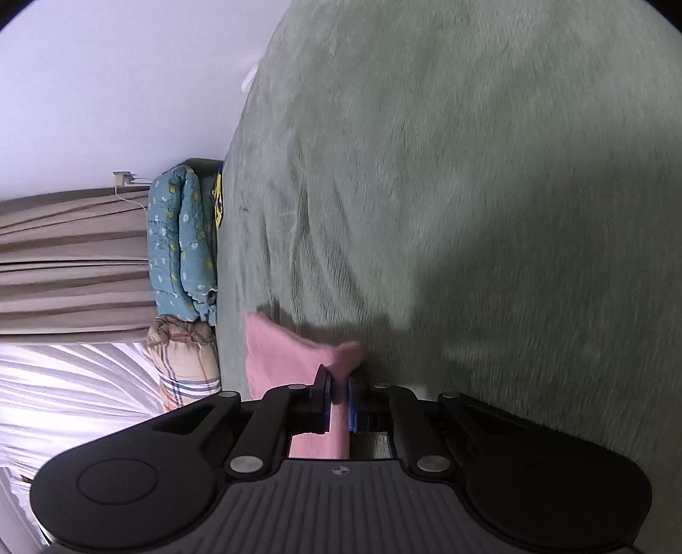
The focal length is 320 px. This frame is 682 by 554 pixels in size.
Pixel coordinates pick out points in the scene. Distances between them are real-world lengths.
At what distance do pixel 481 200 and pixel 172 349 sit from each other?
1424mm

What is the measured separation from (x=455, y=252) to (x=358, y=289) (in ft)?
0.216

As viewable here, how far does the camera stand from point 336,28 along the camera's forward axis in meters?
0.163

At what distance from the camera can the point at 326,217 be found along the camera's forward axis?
0.613 ft

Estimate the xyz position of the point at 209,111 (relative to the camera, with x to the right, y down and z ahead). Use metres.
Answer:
(-0.373, -0.523, 0.727)

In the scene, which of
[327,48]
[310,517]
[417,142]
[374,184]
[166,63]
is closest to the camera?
[310,517]

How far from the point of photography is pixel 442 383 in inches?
4.34

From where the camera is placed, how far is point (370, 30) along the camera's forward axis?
0.421 feet

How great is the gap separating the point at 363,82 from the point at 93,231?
1.865 metres

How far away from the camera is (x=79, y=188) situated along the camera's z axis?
49.49 inches

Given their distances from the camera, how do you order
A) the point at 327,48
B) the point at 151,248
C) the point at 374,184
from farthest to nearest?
the point at 151,248, the point at 327,48, the point at 374,184

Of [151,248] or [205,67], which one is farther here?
[151,248]

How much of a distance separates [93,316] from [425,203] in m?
1.894

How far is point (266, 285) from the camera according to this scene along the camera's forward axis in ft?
1.074

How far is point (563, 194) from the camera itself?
6.4 centimetres

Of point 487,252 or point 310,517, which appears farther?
point 487,252

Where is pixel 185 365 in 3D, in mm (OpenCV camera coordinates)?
(-677, 296, 1232)

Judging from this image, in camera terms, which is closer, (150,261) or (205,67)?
(205,67)

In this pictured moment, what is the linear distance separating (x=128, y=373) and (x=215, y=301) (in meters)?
0.878

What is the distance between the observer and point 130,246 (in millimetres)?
1464

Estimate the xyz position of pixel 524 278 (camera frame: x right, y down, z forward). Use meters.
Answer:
(0.051, -0.005, 0.079)

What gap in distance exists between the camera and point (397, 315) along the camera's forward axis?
0.133 m

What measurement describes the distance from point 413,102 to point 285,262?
0.177 metres
